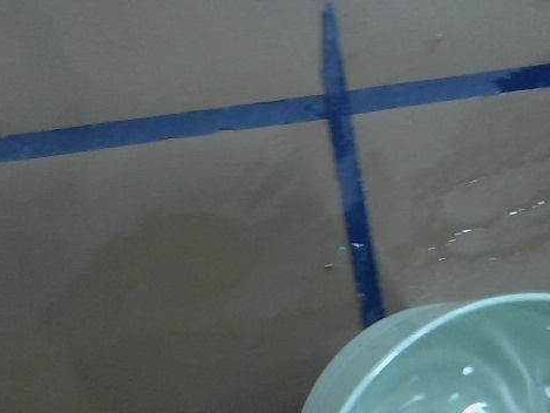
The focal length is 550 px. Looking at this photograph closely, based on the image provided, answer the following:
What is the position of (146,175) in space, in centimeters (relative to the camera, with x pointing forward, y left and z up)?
(21.0, 5.0, 1.2)

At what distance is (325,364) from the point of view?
0.222 metres

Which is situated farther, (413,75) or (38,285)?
(413,75)

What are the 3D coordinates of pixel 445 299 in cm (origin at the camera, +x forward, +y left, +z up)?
(23.1, -7.1, -3.9)

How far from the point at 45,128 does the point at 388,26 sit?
0.142m

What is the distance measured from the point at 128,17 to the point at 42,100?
0.046m

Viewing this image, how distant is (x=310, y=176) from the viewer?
8.69 inches

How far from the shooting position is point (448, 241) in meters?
0.230

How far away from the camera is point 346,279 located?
223mm

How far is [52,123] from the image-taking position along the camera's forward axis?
0.205 meters

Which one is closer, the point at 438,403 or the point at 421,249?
the point at 438,403

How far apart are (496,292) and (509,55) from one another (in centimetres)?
10.1

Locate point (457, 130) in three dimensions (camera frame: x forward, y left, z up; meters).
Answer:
(0.230, -0.076, 0.032)

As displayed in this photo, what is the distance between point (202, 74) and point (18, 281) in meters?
0.106

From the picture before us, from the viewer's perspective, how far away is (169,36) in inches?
8.32

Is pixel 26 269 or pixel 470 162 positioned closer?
pixel 26 269

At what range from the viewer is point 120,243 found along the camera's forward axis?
209 millimetres

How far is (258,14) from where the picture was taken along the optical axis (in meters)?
0.217

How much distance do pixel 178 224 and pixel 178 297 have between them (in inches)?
1.12

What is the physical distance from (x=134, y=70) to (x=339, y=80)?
81 millimetres

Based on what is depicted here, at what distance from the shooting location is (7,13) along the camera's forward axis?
0.662ft
